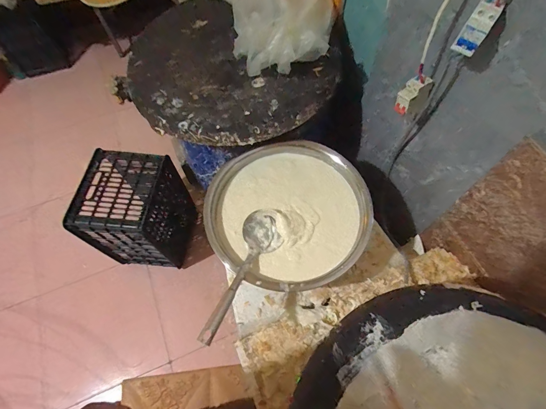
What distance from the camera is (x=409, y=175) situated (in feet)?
3.046

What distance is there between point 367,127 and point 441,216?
1.228ft

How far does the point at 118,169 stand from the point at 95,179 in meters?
0.098

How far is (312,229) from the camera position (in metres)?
0.779

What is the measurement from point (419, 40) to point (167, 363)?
1.419 m

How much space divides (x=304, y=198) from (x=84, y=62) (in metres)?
1.983

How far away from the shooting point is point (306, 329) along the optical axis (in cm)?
76.5

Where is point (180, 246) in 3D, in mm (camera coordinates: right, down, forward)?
(-531, 243, 1726)

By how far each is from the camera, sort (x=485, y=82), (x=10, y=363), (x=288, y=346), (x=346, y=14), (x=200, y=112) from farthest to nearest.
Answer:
(x=10, y=363), (x=346, y=14), (x=200, y=112), (x=288, y=346), (x=485, y=82)

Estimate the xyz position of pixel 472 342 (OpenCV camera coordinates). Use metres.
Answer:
(0.314, 0.217, 0.473)

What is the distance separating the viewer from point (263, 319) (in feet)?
2.579

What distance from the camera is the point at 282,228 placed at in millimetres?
780

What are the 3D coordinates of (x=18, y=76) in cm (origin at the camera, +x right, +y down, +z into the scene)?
(-174.1, -87.6, 205.8)

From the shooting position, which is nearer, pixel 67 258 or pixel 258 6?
pixel 258 6

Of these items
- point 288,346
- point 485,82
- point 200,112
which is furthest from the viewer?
point 200,112

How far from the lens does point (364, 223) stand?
2.476 feet

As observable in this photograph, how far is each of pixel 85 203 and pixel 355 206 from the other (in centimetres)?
93.0

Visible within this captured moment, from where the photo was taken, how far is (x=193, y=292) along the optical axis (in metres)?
1.438

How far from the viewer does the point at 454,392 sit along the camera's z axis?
44.1 centimetres

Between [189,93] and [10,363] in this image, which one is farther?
[10,363]

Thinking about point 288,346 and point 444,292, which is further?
point 288,346

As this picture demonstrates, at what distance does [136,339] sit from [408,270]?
1155mm

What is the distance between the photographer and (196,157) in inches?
42.58
